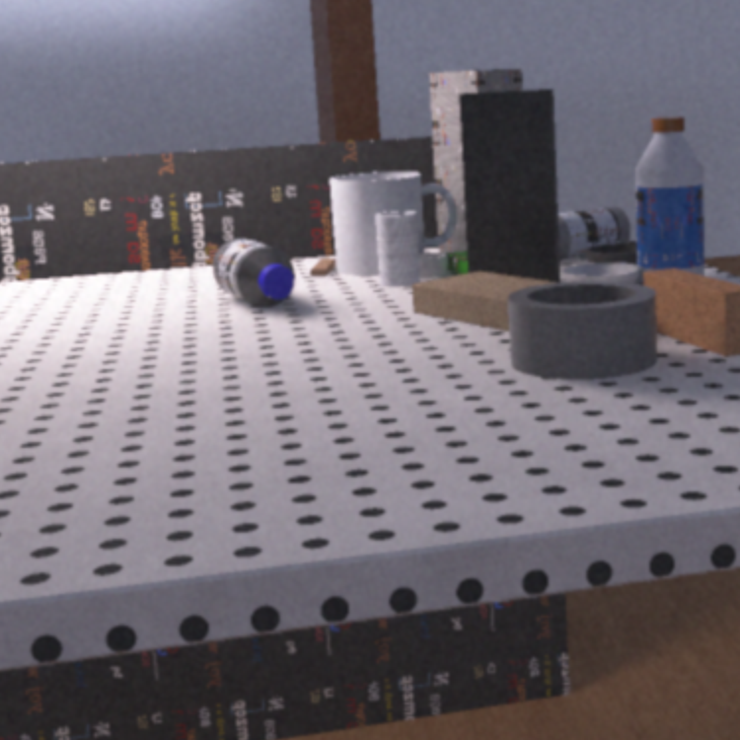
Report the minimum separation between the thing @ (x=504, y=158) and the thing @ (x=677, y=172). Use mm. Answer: 74 mm
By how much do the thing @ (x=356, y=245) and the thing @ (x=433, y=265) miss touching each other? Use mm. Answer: 14 mm
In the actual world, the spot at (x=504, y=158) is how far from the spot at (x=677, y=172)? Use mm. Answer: 162 mm
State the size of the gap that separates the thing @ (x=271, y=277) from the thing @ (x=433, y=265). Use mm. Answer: 145 mm
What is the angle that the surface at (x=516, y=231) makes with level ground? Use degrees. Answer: 90°
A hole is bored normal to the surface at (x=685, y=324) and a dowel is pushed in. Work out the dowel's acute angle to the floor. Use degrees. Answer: 0°
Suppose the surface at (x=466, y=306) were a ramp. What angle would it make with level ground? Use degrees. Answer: 90°
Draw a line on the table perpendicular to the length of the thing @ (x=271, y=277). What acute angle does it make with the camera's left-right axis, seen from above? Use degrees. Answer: 23°
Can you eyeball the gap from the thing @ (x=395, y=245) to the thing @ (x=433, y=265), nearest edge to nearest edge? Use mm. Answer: 9 mm
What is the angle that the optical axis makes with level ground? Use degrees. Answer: 14°
